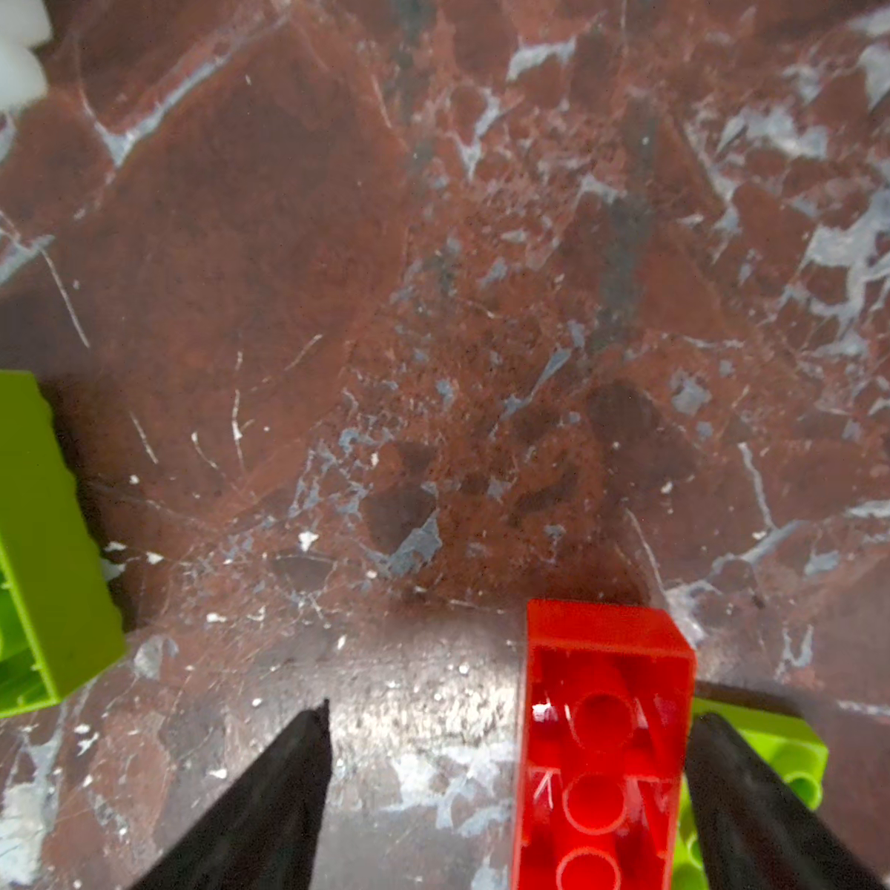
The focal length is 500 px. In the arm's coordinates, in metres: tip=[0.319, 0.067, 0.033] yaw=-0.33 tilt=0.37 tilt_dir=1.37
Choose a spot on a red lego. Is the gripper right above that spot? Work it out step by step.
Red lego: at (611, 665)
Spot straight below the gripper: (500, 662)
Error right in the image ≈ 0.022 m
Error up in the image ≈ 0.010 m
Image right, in the arm's axes = (cos(yaw), sin(yaw)) = (cos(-0.33), sin(-0.33)) = (0.946, -0.324)
Image up, in the arm's axes = (-sin(yaw), cos(yaw)) = (0.324, 0.946)
Move = error right × image right + error up × image up = 0.022 × (0.946, -0.324) + 0.010 × (0.324, 0.946) = (0.024, 0.002) m
New position = tip + move = (0.319, 0.067) + (0.024, 0.002) = (0.343, 0.069) m
Distance to move = √(0.024² + 0.002²) = 0.024 m
Lined up (within 0.02 m)? 0.024 ≥ 0.02, so no
